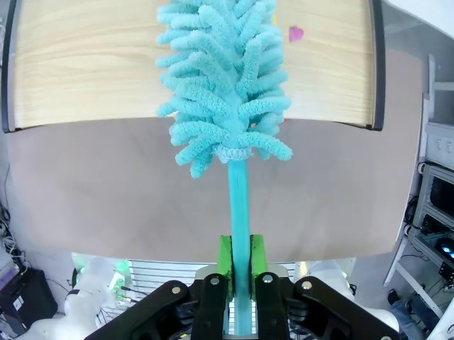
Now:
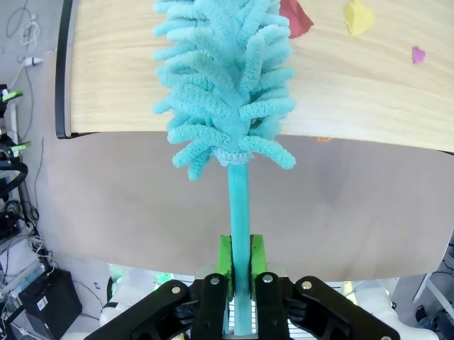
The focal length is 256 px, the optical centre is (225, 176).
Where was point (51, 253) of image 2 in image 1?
[24, 253]
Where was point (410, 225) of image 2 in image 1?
[357, 206]
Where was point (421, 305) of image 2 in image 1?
[392, 289]
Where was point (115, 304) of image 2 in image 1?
[77, 291]
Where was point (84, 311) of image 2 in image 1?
[59, 309]
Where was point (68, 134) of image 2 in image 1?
[12, 128]
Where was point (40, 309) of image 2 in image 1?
[17, 309]
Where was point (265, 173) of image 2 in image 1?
hidden
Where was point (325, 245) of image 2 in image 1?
[270, 226]
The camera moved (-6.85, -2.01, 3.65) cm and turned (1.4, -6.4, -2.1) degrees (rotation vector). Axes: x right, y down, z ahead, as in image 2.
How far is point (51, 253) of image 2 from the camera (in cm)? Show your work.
In image 1: (24, 253)
Lens distortion: too large to triangulate
Depth by eye ~ 177.8 cm
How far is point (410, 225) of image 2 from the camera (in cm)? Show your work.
In image 1: (357, 206)
Lens distortion: too large to triangulate
Depth by eye ~ 54.4 cm
